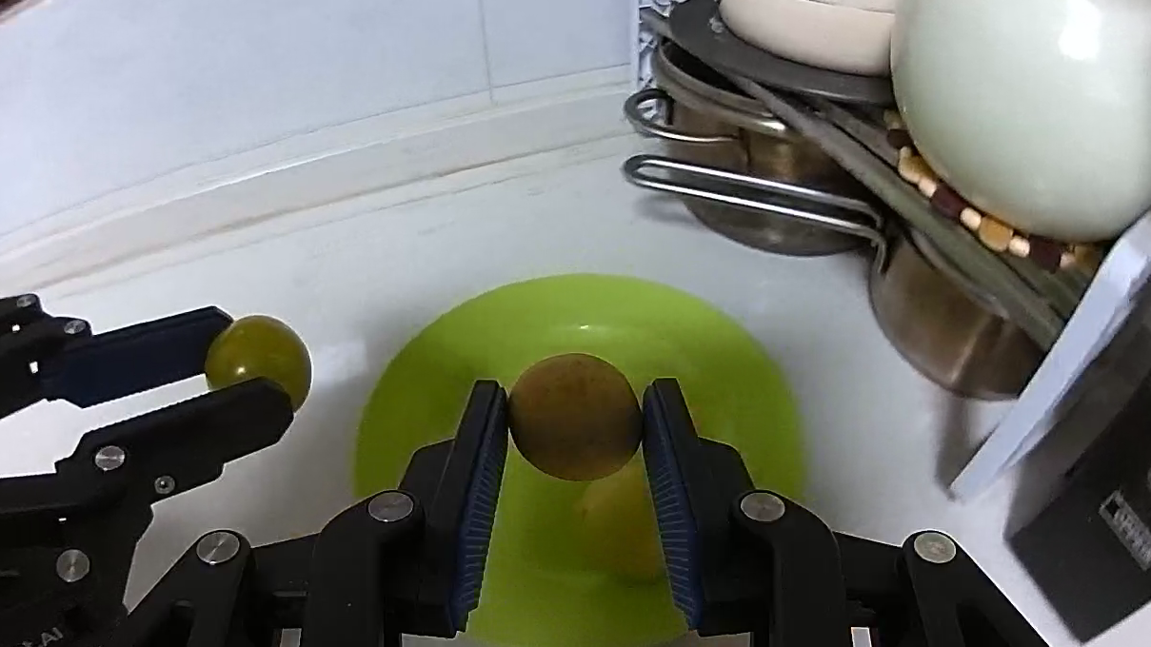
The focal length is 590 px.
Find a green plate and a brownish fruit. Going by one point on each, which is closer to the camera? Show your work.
Green plate: pixel (546, 598), depth ≈ 21.2 cm
Brownish fruit: pixel (573, 414), depth ≈ 10.9 cm
Depths: 10.9 < 21.2
Closer: brownish fruit
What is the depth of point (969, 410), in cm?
27.5
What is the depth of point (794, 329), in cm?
33.8
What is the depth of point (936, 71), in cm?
19.4
